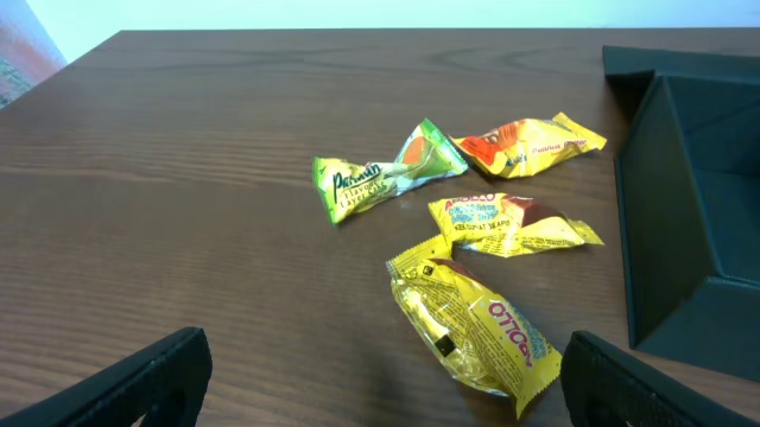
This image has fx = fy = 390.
### Which would be the incorrect pick if the instruction was 'take the one on the left in this view', the yellow packet at (494,351) or the green packet at (354,185)? Answer in JSON.
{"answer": "the yellow packet"}

### For the Apollo packet at (529,144) to come late in a sideways sweep across the picture, which side should the sweep start on, left or right? Answer in JSON.
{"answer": "left"}

### If a sheet slid horizontally across the camera's lens and covered the Apollo packet at (529,144) before the green packet at (354,185), which side did it come in from, right or left? Answer in JSON.
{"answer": "right"}

### In top-left-origin pixel coordinates, is the y of the yellow packet at (494,351) minus the y of the green packet at (354,185) positive or negative? Answer in JSON.
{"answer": "positive"}

### If the photo were read like a map with north at the top, which of the green packet at (354,185) or the yellow packet at (494,351) would be further north? Answer in JSON.
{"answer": "the green packet"}

### At a constant speed, which of the Apollo packet at (529,144) or the yellow packet at (494,351) would the camera reach sooner if heading straight for it? Answer in JSON.
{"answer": "the yellow packet"}

